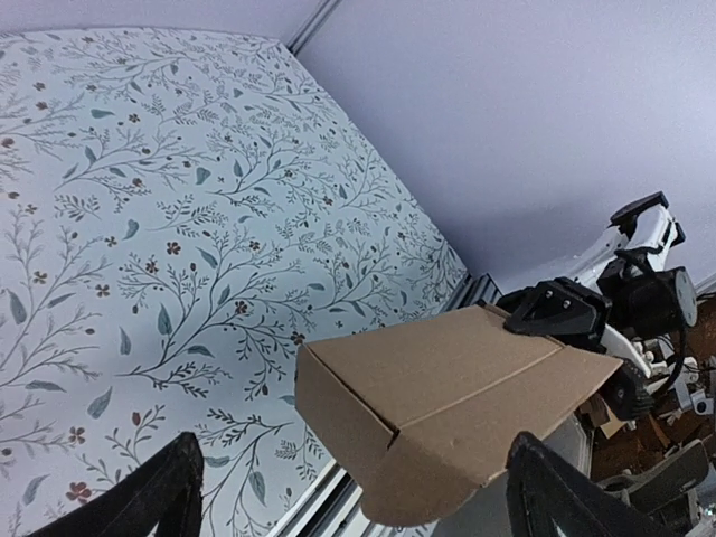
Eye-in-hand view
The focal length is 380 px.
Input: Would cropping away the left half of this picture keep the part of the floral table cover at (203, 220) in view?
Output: No.
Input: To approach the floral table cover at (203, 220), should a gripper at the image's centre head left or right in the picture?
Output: Left.
